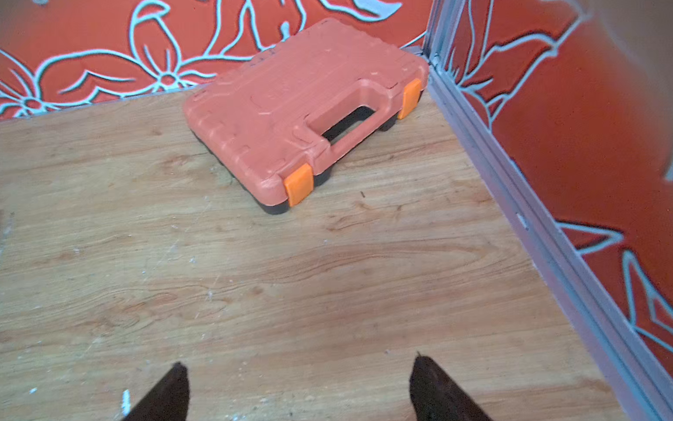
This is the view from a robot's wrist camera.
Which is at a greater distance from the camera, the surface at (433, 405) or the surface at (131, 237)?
surface at (131, 237)

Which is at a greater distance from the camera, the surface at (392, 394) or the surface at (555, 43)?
surface at (555, 43)

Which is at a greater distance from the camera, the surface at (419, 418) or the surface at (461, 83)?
surface at (461, 83)

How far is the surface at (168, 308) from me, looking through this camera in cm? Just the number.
26.7

